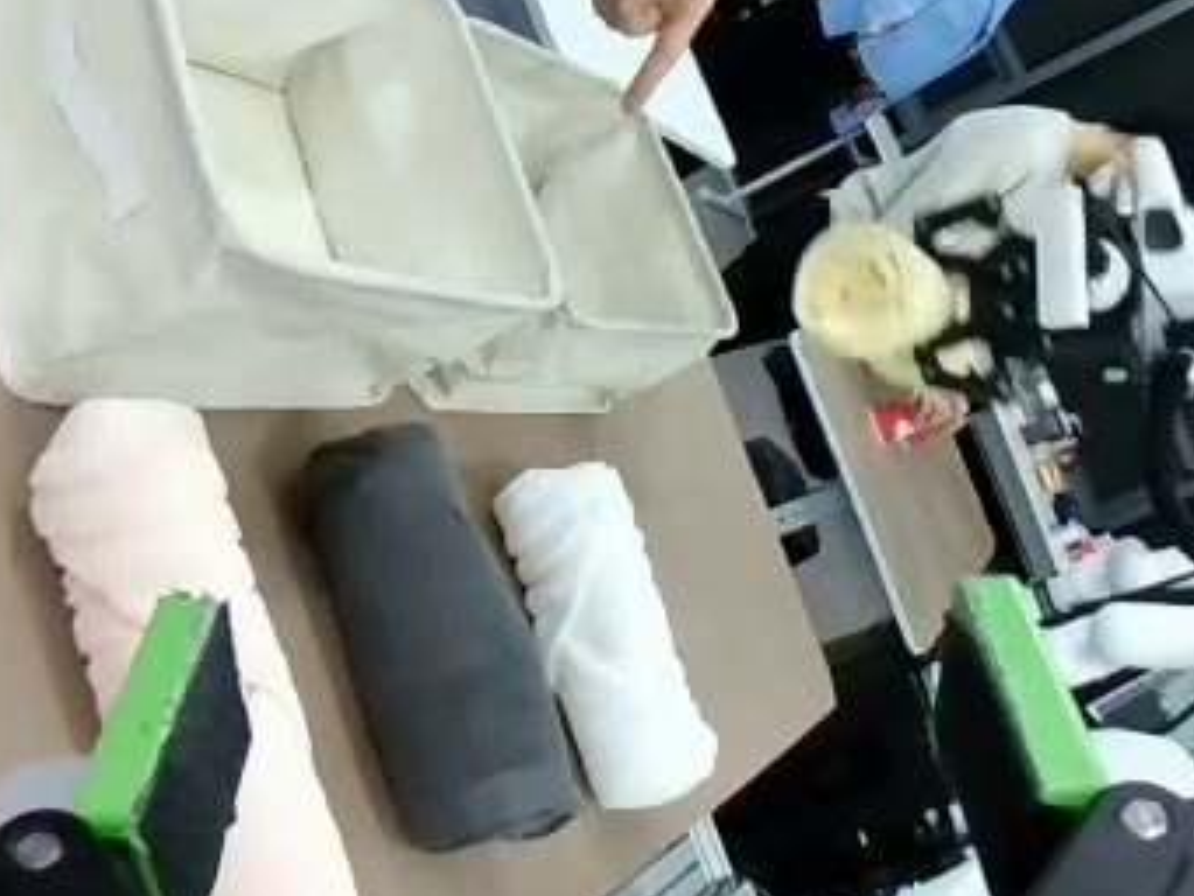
**Question:** To move the pale pink towel at (131,488) off the picture by the shortest route, should it be slid right or left?
**Answer:** left

**Question:** Is a small rightward camera yaw a good way to centre the pale pink towel at (131,488)?
**Answer:** no

